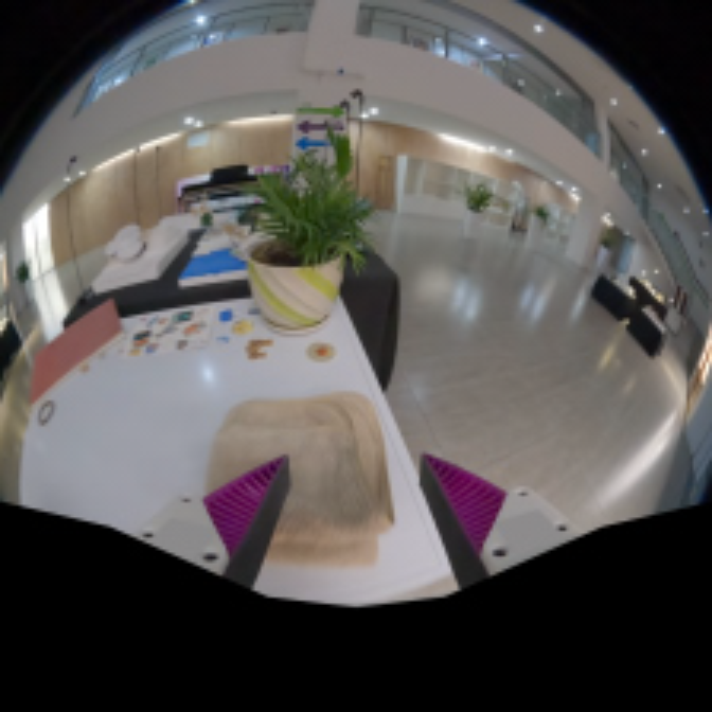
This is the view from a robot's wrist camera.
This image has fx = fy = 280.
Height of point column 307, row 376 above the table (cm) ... 0.0
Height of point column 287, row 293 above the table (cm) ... 10.3
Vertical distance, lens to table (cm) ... 31.7
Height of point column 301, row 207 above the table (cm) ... 23.5
